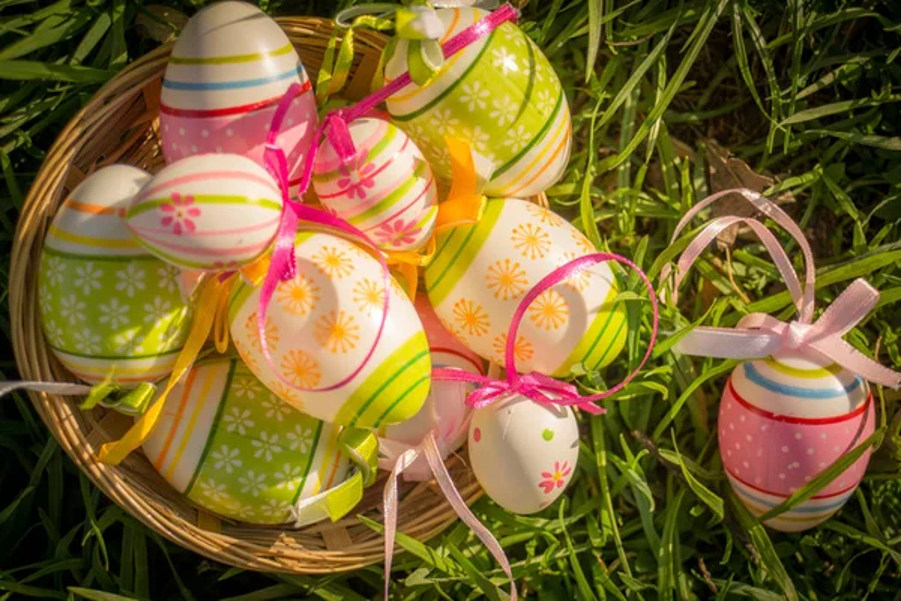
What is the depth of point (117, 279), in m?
0.49
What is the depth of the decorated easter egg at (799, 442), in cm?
53.6
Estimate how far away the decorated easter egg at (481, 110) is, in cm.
51.1
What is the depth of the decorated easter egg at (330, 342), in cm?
49.1
